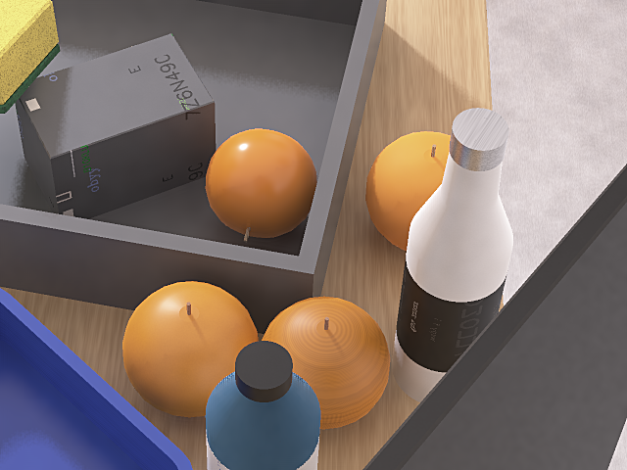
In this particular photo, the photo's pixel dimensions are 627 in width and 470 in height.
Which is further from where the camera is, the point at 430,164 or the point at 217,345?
the point at 430,164

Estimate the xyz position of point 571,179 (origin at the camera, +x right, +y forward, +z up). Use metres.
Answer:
(0.374, 2.259, 0.080)

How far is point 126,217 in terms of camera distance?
1066mm

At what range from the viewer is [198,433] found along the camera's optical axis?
0.968 m

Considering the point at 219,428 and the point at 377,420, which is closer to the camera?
the point at 219,428

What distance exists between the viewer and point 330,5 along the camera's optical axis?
117.4 centimetres

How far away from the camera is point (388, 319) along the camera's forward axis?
102.5cm

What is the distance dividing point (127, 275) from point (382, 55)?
29.5 centimetres

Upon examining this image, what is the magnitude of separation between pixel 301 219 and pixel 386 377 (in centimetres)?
13.9

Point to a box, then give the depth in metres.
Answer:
(118, 128), 1.016 metres

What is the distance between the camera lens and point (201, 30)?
1177mm

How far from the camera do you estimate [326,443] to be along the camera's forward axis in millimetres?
967

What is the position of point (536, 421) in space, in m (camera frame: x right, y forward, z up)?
(0.078, 0.547, -0.065)

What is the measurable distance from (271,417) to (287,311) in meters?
0.138

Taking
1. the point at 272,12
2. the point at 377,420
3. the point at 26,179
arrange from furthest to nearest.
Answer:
the point at 272,12 > the point at 26,179 > the point at 377,420

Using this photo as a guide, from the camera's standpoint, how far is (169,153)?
1.052m

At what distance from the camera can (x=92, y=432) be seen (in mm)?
963

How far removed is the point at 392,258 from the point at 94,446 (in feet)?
0.791
